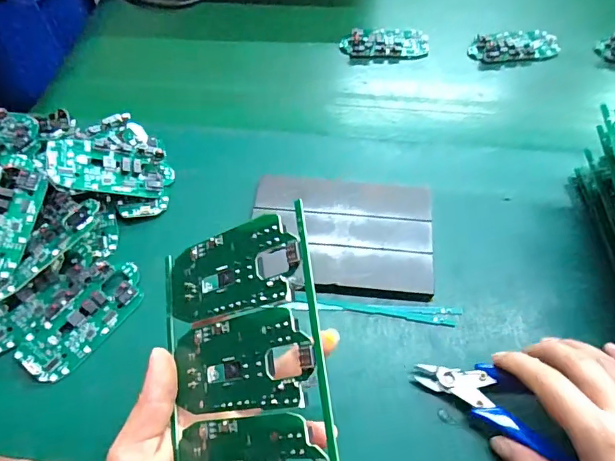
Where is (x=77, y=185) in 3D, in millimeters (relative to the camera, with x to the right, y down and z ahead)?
(-180, -35, 352)

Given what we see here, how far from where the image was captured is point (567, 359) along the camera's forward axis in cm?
27.7

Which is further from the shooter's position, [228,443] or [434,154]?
[434,154]

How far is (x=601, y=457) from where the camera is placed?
0.236m

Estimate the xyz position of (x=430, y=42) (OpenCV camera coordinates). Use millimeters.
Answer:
(142, -216, 516)

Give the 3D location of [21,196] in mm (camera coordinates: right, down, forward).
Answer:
(-214, -25, 336)

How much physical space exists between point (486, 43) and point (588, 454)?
40.7cm

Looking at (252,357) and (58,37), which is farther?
(58,37)

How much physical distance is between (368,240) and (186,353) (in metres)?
0.172

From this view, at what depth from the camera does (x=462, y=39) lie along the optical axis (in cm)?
52.4

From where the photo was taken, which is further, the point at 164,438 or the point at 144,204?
the point at 144,204

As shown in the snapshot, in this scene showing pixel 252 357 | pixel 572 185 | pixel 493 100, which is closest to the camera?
pixel 252 357

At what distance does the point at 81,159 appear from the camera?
0.358m

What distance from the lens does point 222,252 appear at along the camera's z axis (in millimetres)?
248

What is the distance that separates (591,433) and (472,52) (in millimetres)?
400

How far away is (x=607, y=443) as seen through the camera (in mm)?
235

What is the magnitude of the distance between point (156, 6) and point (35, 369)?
1.434ft

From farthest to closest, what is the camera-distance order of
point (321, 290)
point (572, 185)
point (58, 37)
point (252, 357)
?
point (58, 37)
point (572, 185)
point (321, 290)
point (252, 357)

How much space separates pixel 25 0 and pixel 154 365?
0.646 m

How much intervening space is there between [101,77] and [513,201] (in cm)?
43.7

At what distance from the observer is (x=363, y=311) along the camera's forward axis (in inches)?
13.41

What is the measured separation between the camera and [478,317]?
337 mm

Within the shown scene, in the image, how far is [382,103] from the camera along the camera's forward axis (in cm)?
46.1
